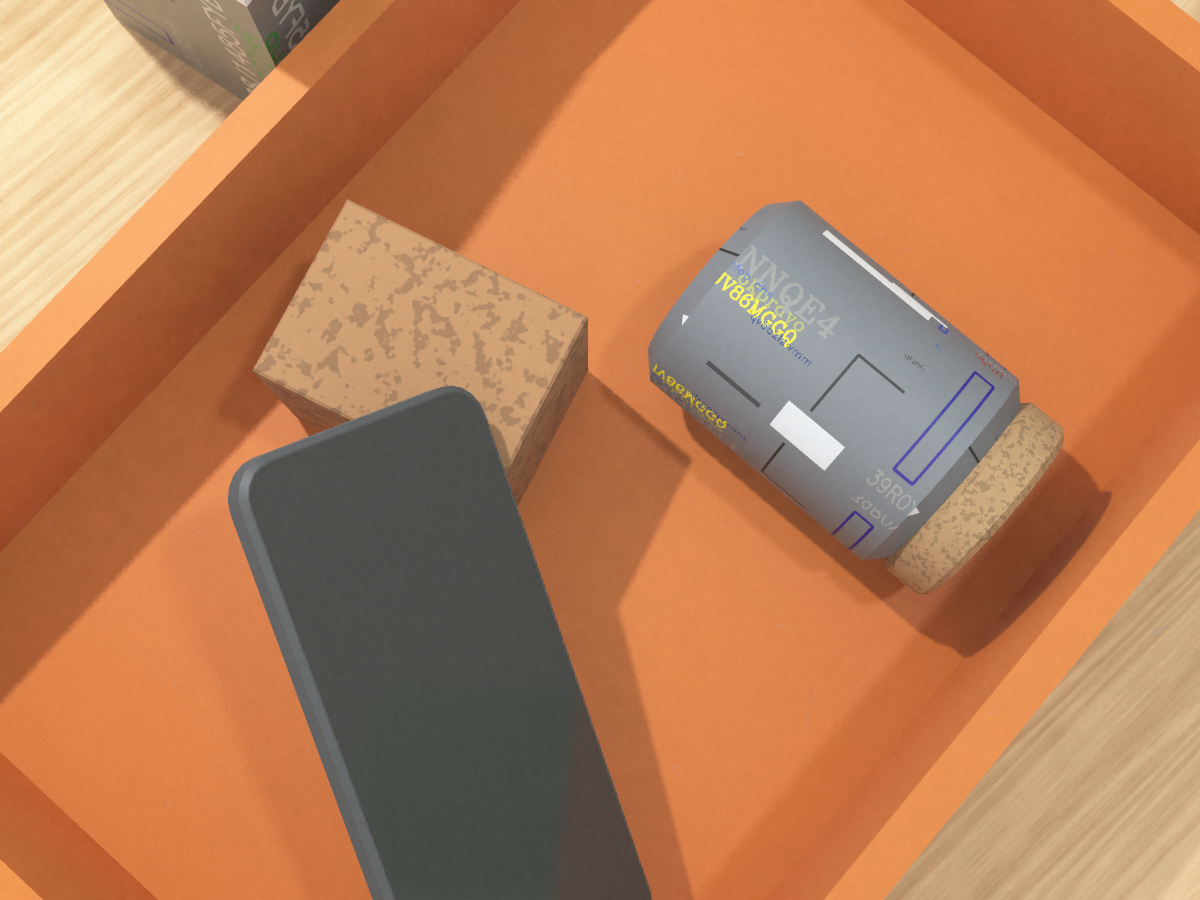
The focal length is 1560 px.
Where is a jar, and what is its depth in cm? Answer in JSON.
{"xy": [852, 396], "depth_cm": 41.2}
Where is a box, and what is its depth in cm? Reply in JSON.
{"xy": [424, 336], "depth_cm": 41.4}
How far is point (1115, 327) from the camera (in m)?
0.48
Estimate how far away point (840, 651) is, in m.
0.47
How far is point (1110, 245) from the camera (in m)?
0.49
